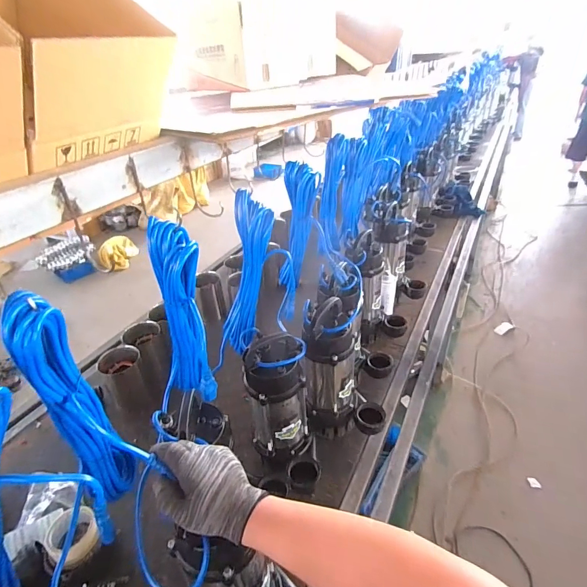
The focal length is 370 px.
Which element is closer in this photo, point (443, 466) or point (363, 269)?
point (363, 269)

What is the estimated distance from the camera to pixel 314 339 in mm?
826

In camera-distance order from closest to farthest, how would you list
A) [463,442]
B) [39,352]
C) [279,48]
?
1. [39,352]
2. [279,48]
3. [463,442]

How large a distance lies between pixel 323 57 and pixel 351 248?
1.870 feet

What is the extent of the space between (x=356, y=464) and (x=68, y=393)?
0.73 m

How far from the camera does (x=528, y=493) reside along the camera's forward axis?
1.73 meters

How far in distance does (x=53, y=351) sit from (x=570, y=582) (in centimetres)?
216.3

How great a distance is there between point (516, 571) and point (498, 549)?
0.257 feet

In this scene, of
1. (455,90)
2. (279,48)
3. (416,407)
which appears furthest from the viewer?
(455,90)

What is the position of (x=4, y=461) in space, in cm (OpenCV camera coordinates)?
(-79.9, 46.2, 97.2)

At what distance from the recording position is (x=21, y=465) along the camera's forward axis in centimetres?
98.6

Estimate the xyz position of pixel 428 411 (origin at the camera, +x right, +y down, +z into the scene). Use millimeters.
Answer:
(734, 650, 2084)

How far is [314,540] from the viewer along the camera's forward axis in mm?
407

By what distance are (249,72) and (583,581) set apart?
7.452ft

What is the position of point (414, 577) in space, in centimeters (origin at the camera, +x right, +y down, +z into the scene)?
(10.6, 25.1, 33.5)

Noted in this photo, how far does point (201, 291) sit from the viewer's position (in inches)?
55.85

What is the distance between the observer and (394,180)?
1.51m

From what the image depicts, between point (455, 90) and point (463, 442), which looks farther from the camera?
point (455, 90)

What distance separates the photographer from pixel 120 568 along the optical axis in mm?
751

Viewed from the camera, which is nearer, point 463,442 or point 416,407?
point 416,407

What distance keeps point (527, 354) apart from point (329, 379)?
6.687 ft

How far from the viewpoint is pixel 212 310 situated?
4.742 feet

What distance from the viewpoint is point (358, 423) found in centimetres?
93.6
